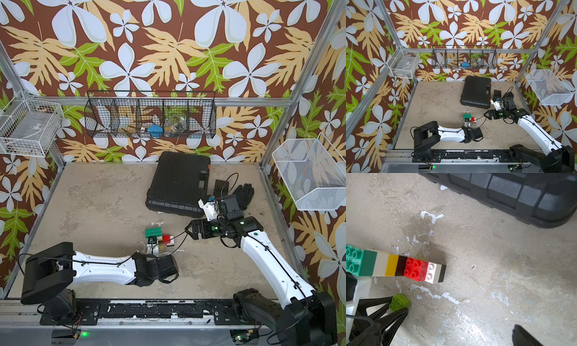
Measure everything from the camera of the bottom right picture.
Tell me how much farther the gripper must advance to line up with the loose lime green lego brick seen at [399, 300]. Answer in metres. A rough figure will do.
0.15 metres along the approach axis.
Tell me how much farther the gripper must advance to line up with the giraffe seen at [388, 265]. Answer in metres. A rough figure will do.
0.11 metres along the approach axis.
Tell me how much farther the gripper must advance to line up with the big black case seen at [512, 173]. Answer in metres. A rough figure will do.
0.11 metres along the approach axis.
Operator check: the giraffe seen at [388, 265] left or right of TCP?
Left for the giraffe seen at [388, 265].
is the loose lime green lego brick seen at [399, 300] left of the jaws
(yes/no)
Yes
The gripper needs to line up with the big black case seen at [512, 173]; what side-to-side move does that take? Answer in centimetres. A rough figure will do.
Maybe 8 centimetres right.
